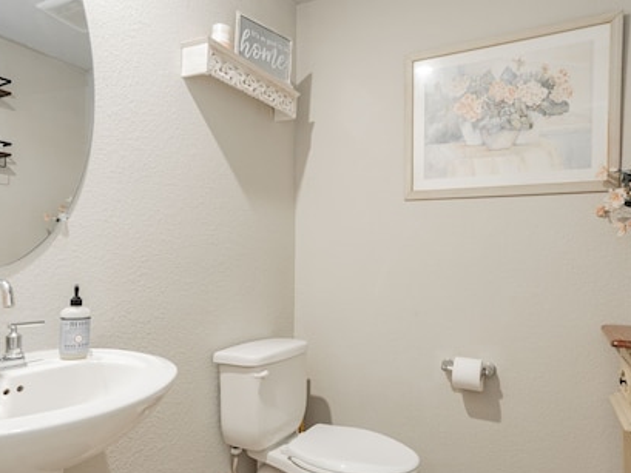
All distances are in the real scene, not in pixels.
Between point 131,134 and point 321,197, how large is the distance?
984mm

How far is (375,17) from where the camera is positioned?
2.16 metres

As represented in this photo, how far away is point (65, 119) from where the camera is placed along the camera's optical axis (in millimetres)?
1314

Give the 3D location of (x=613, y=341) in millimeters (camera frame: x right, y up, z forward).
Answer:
(837, -297, 1317)

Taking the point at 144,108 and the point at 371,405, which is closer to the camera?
the point at 144,108

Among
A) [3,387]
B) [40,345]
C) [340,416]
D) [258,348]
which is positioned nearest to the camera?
[3,387]

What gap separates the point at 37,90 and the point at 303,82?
4.31 ft

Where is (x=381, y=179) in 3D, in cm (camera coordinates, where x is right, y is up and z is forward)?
(29, 25, 210)

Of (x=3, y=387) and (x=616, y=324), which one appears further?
(x=616, y=324)

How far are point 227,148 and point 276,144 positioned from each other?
1.18ft

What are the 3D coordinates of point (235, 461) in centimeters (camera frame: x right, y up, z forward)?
(-31, -87, 178)

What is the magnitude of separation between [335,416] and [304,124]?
4.59 feet

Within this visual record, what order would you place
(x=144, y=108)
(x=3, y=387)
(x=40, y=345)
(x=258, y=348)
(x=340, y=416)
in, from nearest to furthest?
(x=3, y=387) → (x=40, y=345) → (x=144, y=108) → (x=258, y=348) → (x=340, y=416)

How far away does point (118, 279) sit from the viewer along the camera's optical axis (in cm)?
142

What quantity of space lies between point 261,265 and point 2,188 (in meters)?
1.06

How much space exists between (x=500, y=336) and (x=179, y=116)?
57.0 inches

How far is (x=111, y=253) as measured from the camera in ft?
4.62

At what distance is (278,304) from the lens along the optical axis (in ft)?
7.10

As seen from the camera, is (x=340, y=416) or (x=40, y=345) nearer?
(x=40, y=345)

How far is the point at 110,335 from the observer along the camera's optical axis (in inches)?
54.7

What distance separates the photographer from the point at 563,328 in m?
1.73

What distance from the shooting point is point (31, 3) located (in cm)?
125

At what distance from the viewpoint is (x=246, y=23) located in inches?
72.9
